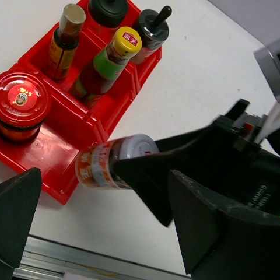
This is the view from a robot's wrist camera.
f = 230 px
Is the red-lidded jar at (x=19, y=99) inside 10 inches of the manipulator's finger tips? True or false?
True.
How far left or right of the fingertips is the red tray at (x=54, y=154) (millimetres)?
My estimate is 90 millimetres to the left.
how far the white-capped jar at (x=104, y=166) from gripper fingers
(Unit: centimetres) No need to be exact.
About 10 centimetres straight-line.
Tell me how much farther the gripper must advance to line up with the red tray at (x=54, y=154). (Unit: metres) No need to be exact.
Still 0.14 metres.
